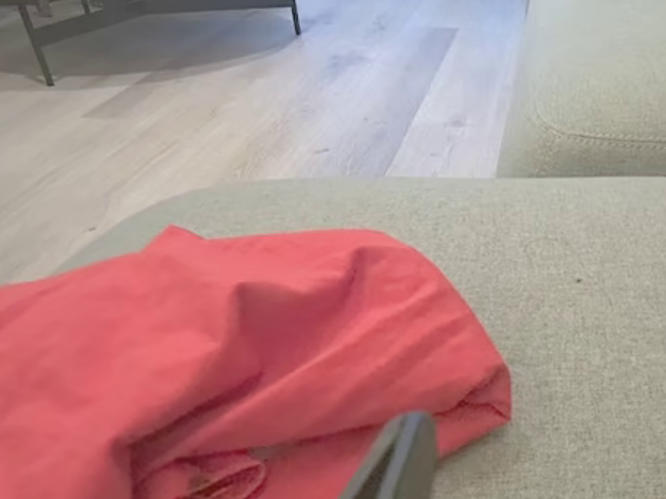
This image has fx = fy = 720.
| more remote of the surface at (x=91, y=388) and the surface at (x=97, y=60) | the surface at (x=97, y=60) |
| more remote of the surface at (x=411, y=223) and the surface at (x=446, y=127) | the surface at (x=446, y=127) |
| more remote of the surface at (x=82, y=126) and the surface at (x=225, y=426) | the surface at (x=82, y=126) |
